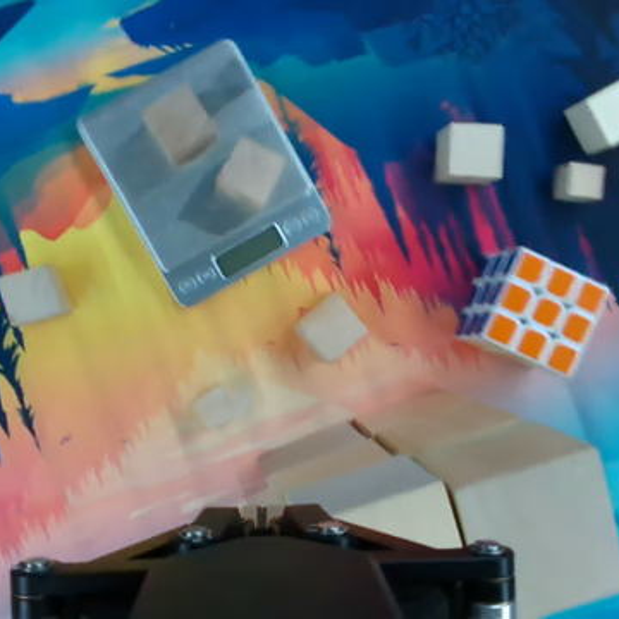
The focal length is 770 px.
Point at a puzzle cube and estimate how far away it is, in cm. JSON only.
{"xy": [533, 310], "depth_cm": 43.4}
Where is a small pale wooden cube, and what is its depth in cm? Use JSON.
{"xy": [251, 171], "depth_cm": 42.8}
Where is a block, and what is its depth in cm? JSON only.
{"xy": [607, 117], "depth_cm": 46.0}
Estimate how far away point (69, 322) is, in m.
0.468
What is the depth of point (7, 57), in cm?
46.0
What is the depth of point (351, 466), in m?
0.370
